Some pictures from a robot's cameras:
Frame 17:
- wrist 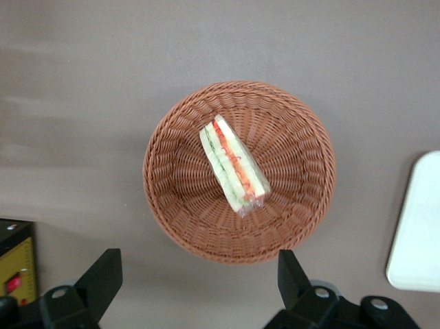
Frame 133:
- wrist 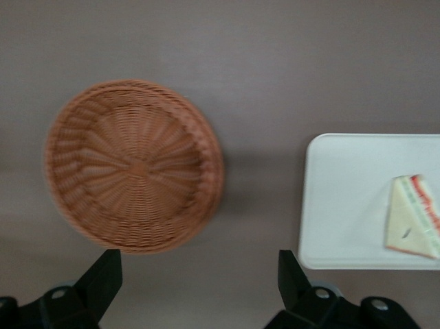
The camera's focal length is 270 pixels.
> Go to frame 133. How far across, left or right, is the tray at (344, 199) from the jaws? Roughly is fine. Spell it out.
Twenty-four centimetres right
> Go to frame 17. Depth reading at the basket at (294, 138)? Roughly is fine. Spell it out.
Forty-three centimetres
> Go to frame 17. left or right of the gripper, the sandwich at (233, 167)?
Right
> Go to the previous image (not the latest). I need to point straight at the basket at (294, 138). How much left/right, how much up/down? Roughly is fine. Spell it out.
Thirteen centimetres right; six centimetres up
